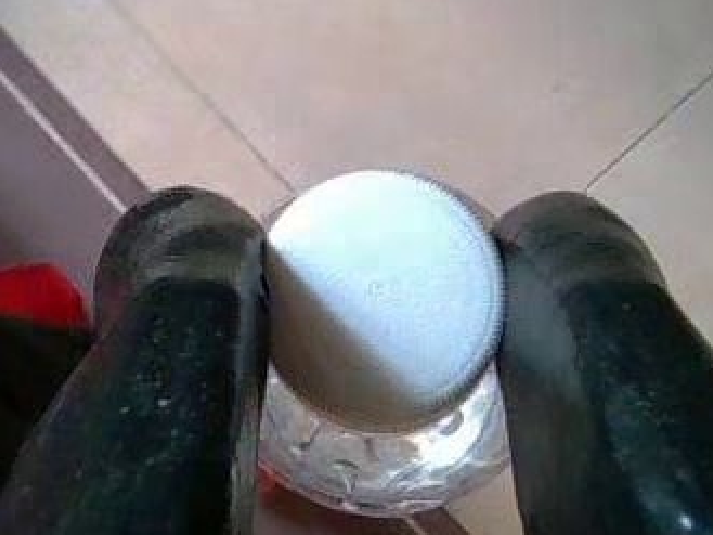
Of the spot at (94,24) and the white cap at (386,293), the lower depth value goes to the white cap at (386,293).
The estimated depth of the spot at (677,401) from the camera is 6.2 centimetres.
Seen from the camera, the spot at (460,386) lies at a depth of 9.1 centimetres.
In camera coordinates, the spot at (211,367) has a depth of 6.4 centimetres.
From the viewpoint of this photo, the spot at (148,380) is 6.1 centimetres away.
